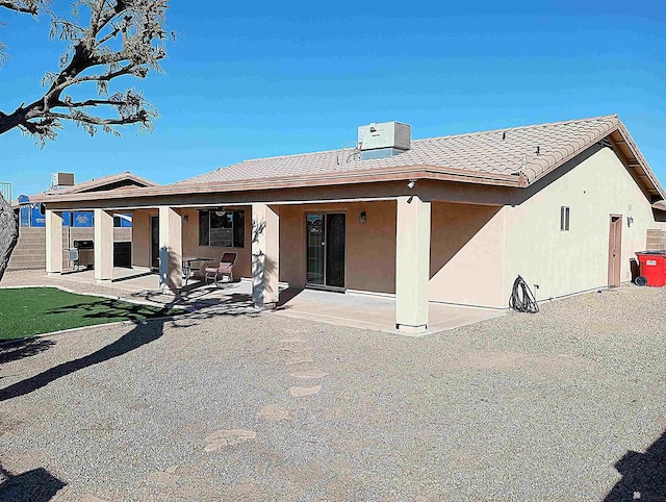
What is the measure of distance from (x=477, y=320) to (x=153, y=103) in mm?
7437

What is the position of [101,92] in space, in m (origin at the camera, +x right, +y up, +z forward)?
(-2.87, 1.96, 7.27)

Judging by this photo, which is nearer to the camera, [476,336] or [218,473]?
[218,473]

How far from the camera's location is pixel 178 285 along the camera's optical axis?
15633mm

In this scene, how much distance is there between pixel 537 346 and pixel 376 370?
3.22 meters

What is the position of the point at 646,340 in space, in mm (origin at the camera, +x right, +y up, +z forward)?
(5410, -1534, 10133)

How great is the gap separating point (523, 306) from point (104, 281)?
42.4 ft

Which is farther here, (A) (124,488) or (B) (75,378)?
(B) (75,378)

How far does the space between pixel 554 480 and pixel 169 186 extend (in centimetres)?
1290

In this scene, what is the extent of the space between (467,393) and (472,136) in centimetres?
1155

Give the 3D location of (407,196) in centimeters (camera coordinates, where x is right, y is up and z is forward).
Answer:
(128, 94, 1010)

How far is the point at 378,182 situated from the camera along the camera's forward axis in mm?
10547

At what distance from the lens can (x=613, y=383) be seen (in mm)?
7355

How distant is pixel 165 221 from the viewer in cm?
1575

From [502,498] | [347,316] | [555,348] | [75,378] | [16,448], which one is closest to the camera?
[502,498]

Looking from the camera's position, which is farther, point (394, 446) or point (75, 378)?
point (75, 378)

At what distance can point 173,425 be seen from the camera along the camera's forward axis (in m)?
5.80

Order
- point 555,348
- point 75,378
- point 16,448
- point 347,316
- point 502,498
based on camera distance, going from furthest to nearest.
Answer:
1. point 347,316
2. point 555,348
3. point 75,378
4. point 16,448
5. point 502,498

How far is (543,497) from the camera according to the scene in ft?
13.9

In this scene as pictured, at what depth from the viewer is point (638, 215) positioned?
62.6ft

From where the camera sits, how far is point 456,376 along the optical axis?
25.1 feet

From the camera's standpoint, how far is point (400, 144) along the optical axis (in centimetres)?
1680

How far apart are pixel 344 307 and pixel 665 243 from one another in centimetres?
1242
